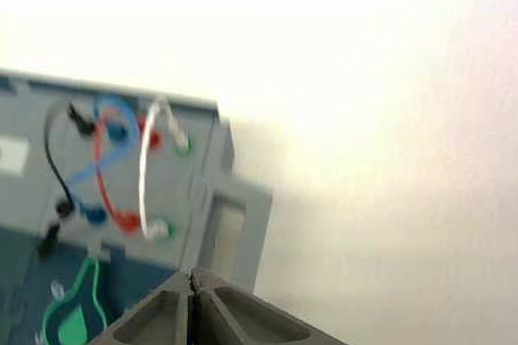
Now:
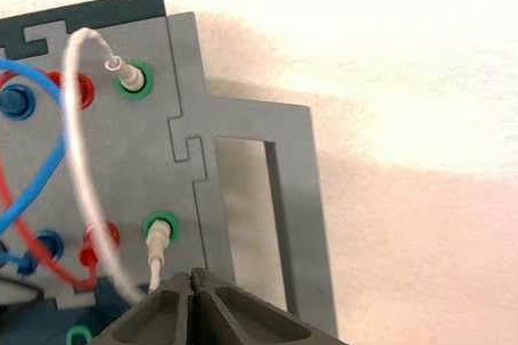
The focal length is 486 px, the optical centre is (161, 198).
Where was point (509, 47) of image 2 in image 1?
out of view
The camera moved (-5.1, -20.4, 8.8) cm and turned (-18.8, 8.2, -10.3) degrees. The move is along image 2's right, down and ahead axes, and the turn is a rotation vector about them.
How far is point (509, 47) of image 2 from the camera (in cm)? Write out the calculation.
Match in image 1: out of view, so can't triangulate
Estimated depth ≈ 25.7 cm
